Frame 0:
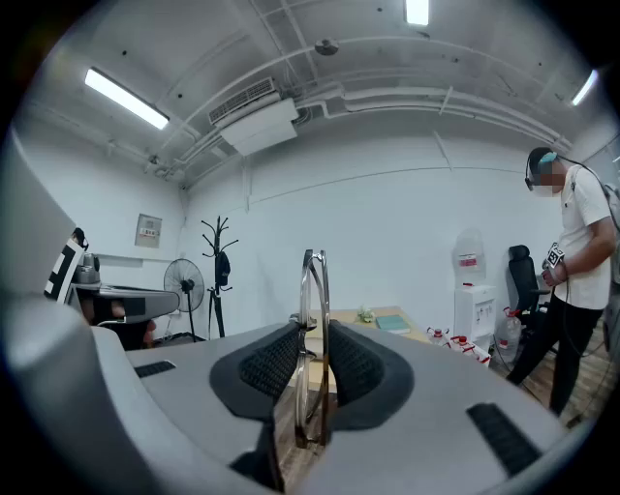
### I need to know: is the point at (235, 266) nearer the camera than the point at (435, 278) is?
no

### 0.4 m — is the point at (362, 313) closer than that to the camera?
no

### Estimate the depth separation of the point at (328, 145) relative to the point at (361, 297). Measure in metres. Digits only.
0.43

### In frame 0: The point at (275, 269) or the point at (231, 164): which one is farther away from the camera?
point at (231, 164)

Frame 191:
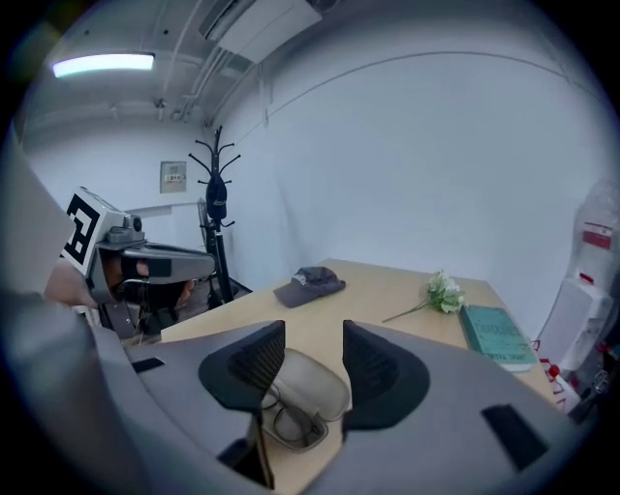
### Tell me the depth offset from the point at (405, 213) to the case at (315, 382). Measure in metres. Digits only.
-0.57

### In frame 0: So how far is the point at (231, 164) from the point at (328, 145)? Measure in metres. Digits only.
2.01

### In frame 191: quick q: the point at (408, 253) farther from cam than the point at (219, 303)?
no

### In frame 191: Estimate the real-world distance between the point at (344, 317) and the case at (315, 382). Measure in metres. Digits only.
0.24

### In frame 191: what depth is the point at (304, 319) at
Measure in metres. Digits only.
0.45

